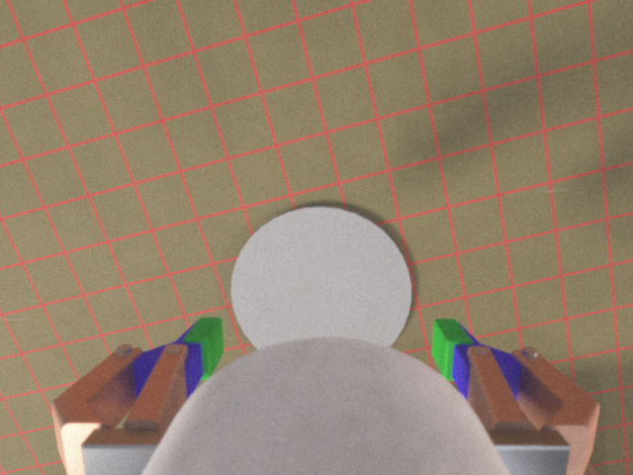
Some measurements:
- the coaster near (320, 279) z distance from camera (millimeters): 218
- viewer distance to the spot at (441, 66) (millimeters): 189
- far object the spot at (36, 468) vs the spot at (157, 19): spot at (36, 468)
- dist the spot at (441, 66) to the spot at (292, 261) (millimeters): 124
